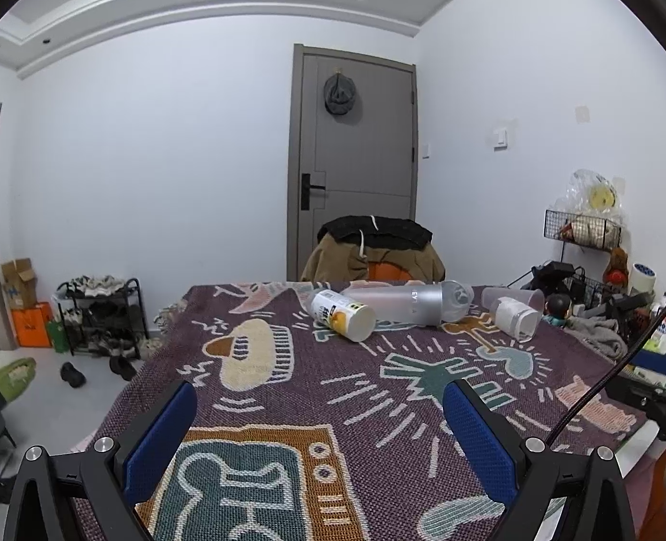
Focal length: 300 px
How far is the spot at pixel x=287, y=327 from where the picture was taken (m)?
Looks like 0.513 m.

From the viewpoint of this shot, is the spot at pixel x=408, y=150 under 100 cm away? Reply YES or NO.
NO

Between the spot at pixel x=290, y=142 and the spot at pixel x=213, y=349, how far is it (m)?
They're about 1.597 m apart.

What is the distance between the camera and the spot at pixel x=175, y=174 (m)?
Close to 1.590 m.

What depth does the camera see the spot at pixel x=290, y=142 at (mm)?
I'd estimate 1714 mm.

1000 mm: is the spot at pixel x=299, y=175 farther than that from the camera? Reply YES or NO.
YES

